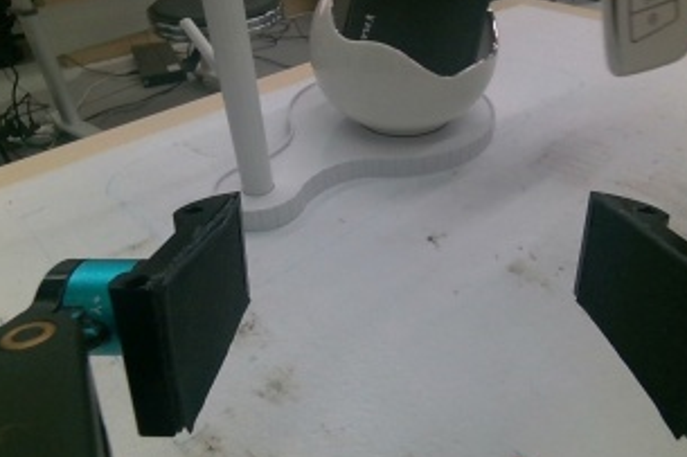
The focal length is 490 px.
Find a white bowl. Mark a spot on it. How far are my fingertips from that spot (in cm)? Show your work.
Where the fingertips would meet: at (411, 250), depth ≈ 11.4 cm
White bowl: at (381, 88), depth ≈ 32.0 cm
Ahead = object depth - fingertip depth = 32.0 - 11.4 = 20.6 cm
Right of the fingertips ≈ -0.2 cm
Down from the fingertips ≈ -9.2 cm
Straight-line distance = √(ahead² + right² + down²) = √(20.6² + (-0.2)² + (-9.2)²) = 22.6 cm
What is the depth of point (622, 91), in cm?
46.5
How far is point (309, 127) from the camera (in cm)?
38.5
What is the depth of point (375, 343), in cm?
23.5
